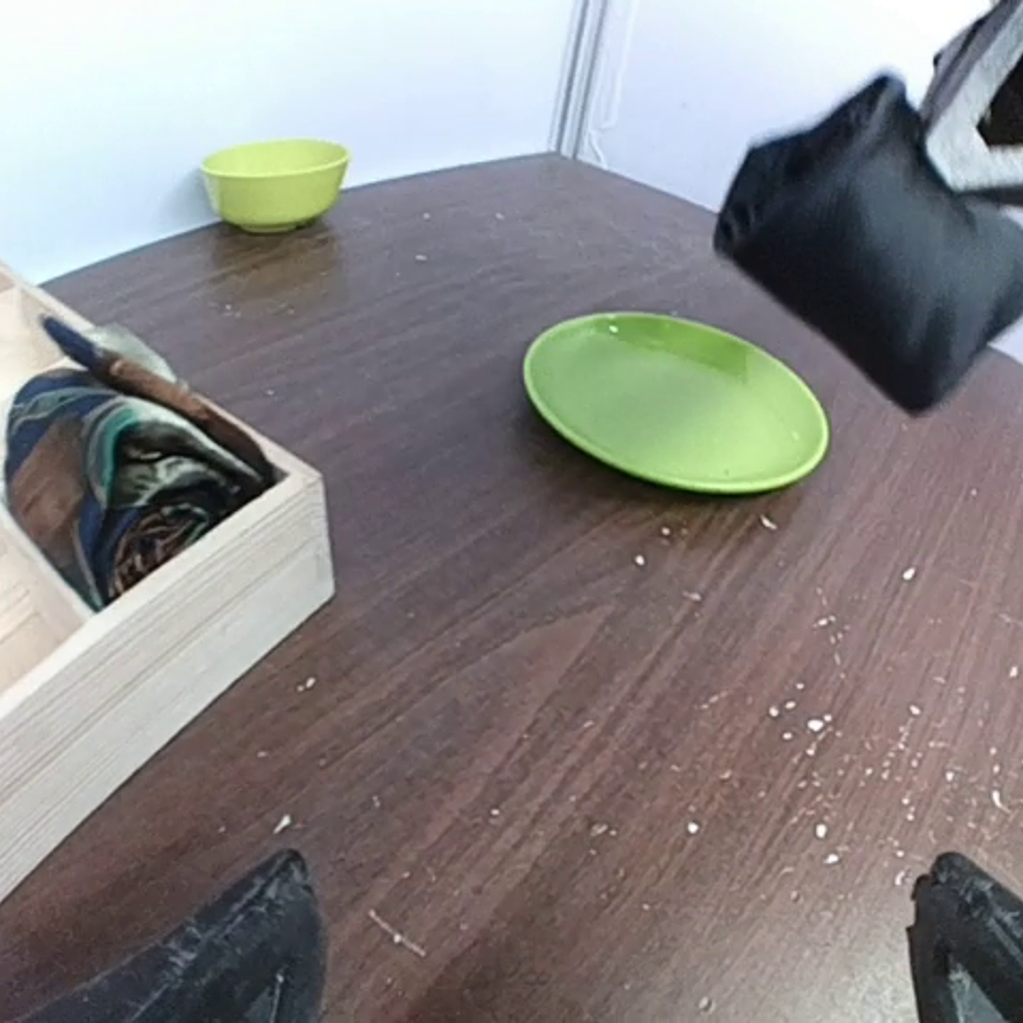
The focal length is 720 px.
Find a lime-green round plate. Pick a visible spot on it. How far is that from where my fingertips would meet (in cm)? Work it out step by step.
Where the fingertips would meet: pixel (618, 905), depth ~ 9.3 cm
Lime-green round plate: pixel (685, 406), depth ~ 35.8 cm
Forward = object depth - fingertip depth = 35.8 - 9.3 = 26.5 cm
Right of the fingertips ~ 3.6 cm
Down from the fingertips ~ -11.7 cm
Straight-line distance = sqrt(forward**2 + right**2 + down**2) = sqrt(26.5**2 + 3.6**2 + (-11.7)**2) = 29.2 cm
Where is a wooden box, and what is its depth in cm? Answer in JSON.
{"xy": [45, 697], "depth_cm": 13.1}
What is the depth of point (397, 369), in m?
0.343
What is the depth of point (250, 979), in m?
0.072
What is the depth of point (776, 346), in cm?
44.2
